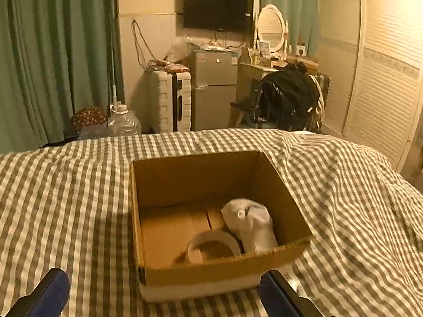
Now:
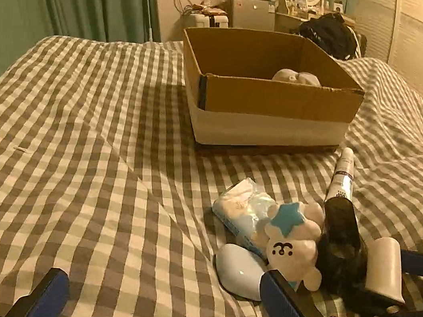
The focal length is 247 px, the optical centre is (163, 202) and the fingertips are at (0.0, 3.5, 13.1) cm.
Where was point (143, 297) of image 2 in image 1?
out of view
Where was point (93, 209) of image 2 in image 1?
out of view
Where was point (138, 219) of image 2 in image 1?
out of view
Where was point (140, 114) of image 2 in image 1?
[92, 260]
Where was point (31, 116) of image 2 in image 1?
out of view
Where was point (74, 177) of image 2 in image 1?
out of view
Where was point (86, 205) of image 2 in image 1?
out of view
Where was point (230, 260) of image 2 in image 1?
out of view
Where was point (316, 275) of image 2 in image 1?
out of view
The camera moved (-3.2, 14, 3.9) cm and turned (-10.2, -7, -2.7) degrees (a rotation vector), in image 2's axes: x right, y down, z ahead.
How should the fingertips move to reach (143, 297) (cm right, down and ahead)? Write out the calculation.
Same point in image 1: out of view, so can't triangulate
Depth by eye: about 11.4 cm
Right of the camera: about -1.0 cm
Down from the camera: about 4.6 cm
From the fingertips = (right, down, depth) - fingertips = (-1.0, 4.6, 11.4) - (0.0, 3.5, 13.1) = (-1.0, 1.1, -1.7) cm
Between the fingers? yes
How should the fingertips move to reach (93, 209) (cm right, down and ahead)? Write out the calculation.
Same point in image 1: out of view, so can't triangulate
Depth by eye: about 16.8 cm
Right of the camera: about -4.9 cm
Down from the camera: about 0.4 cm
From the fingertips = (right, down, depth) - fingertips = (-4.9, 0.4, 16.8) - (0.0, 3.5, 13.1) = (-4.9, -3.1, 3.7) cm
Between the fingers? no
